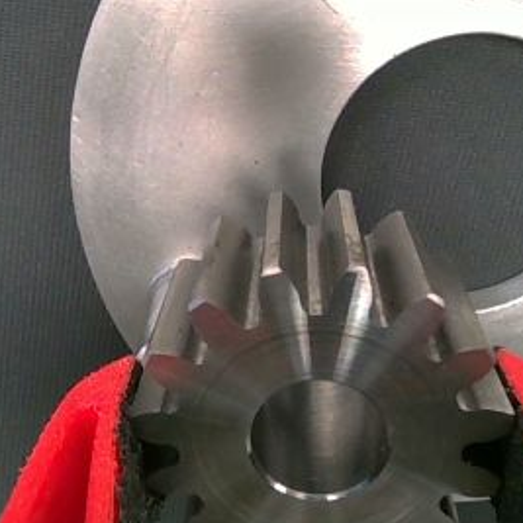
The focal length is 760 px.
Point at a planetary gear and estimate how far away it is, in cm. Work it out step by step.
Position in the image: (320, 384)
Endpoints: (177, 457), (476, 319)
Size in pixels = sqrt((476 - 177)**2 + (457 - 319)**2) = 329 px
True size ~ 3.7 cm
Depth = focal length * true size / size in pixels = 760 * 3.7 / 329 = 8.5 cm
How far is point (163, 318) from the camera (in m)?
0.090
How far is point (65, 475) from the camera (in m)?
0.077
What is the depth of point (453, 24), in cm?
11.5
